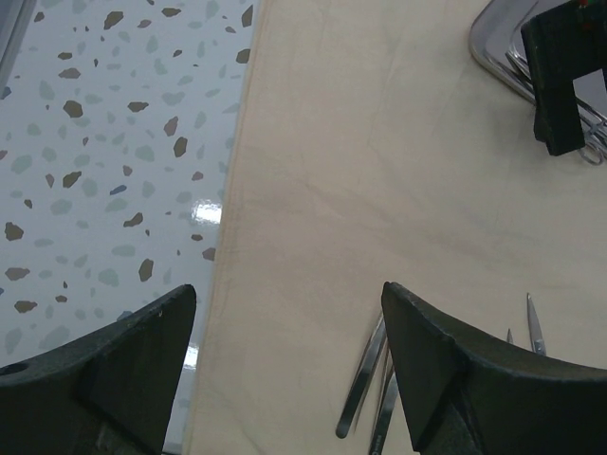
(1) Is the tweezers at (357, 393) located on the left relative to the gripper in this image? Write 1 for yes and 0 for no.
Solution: 0
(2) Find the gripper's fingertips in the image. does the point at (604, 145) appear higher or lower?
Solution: Higher.
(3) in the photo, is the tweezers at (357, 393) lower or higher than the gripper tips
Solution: Lower.
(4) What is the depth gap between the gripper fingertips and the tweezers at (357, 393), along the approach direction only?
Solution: 0.023 m.
